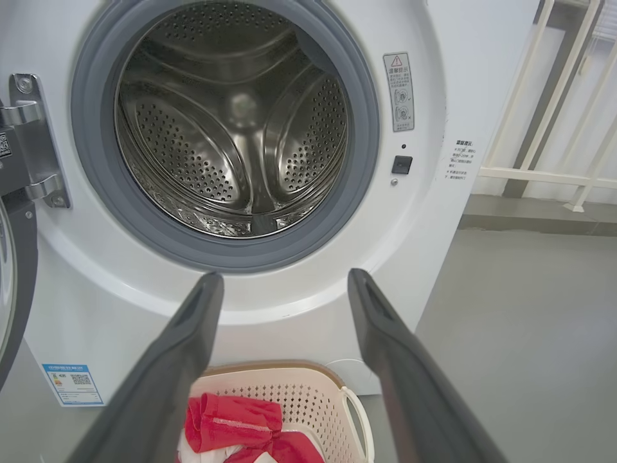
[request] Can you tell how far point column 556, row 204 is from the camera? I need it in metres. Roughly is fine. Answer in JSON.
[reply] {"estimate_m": 1.66}
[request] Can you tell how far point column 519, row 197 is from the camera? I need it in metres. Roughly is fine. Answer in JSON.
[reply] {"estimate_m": 1.70}
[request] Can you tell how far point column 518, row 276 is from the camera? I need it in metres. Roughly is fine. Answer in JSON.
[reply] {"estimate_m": 1.10}
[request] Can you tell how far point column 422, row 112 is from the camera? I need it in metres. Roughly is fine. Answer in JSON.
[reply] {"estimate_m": 0.37}
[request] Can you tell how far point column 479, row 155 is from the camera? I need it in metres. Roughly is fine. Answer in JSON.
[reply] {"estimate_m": 0.39}
